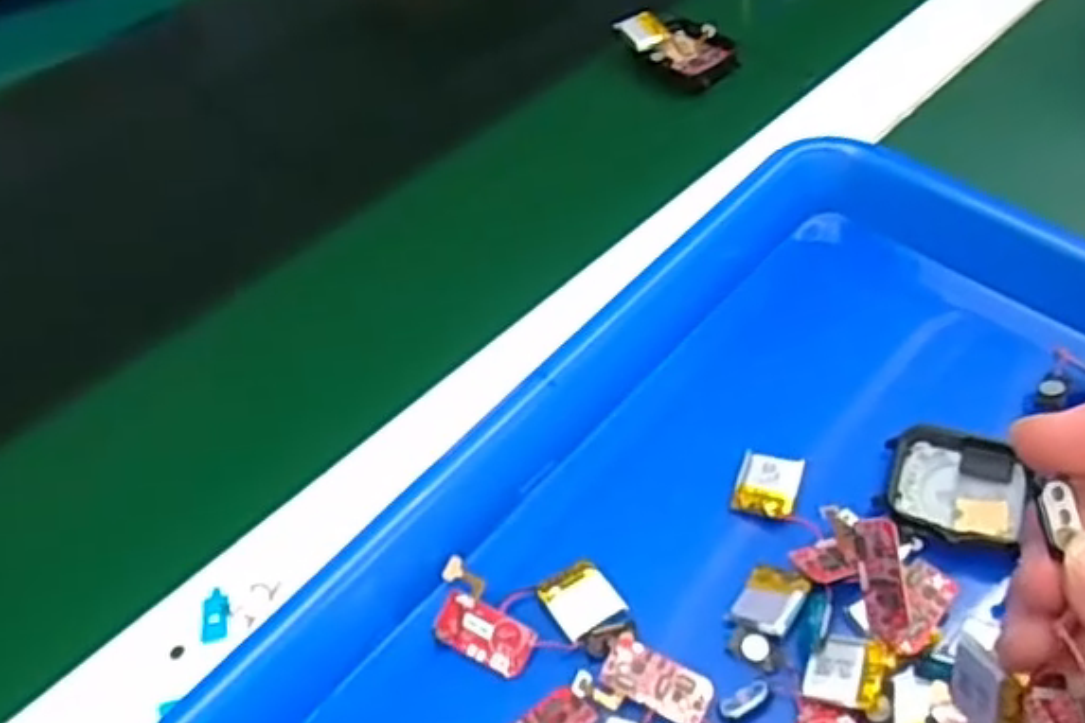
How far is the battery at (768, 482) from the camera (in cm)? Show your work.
Endpoints: (775, 455), (761, 518)
Real span ≈ 2.0 cm
Span in pixels = √((775 − 761)² + (518 − 455)²) = 65 px
Focal length ≈ 1070 px
Depth = focal length × real span / span in pixels = 1070 × 2.0 / 65 = 32.9 cm
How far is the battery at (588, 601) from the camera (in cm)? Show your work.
Endpoints: (551, 619), (612, 583)
Real span ≈ 2.1 cm
Span in pixels = √((612 − 551)² + (619 − 583)²) = 71 px
Depth = focal length × real span / span in pixels = 1070 × 2.1 / 71 = 31.6 cm
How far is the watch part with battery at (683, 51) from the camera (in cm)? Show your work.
Endpoints: (635, 12), (722, 79)
Real span ≈ 5.2 cm
Span in pixels = √((722 − 635)² + (79 − 12)²) = 110 px
Depth = focal length × real span / span in pixels = 1070 × 5.2 / 110 = 50.6 cm
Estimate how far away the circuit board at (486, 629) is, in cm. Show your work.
Endpoints: (439, 610), (530, 659)
Real span ≈ 3.0 cm
Span in pixels = √((530 − 439)² + (659 − 610)²) = 103 px
Depth = focal length × real span / span in pixels = 1070 × 3.0 / 103 = 31.2 cm
